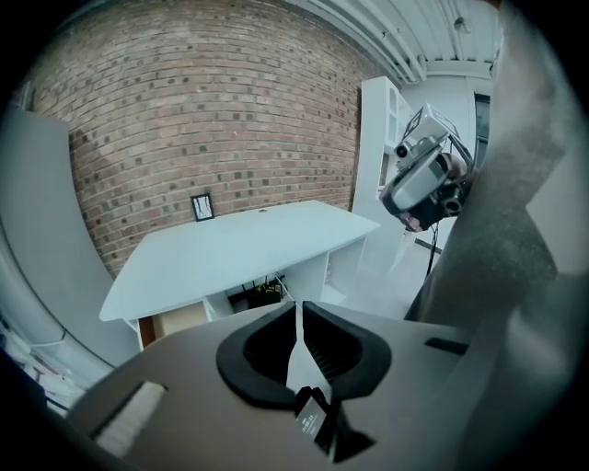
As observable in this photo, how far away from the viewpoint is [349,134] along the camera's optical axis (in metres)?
1.131

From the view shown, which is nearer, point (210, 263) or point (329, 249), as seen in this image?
point (210, 263)

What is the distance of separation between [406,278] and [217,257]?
1.741 meters

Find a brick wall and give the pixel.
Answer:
(212, 110)

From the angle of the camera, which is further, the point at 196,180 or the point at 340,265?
the point at 340,265

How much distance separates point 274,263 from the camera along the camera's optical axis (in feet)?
1.401

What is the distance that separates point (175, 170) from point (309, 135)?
0.937 meters

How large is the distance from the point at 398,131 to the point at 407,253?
156.9 cm

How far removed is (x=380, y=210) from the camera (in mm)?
1193

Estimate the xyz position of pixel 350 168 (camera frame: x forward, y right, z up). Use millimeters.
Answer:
(1313, 557, 683)

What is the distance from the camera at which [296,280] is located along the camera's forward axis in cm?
99.2

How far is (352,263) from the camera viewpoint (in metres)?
0.916

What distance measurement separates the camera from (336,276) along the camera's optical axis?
109.1 centimetres

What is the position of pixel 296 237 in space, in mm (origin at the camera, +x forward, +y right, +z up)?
(577, 2, -14)

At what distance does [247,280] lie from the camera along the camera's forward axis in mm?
369

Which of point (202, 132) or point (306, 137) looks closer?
point (202, 132)

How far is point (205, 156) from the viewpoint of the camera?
0.647 m

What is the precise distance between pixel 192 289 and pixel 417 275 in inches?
77.51
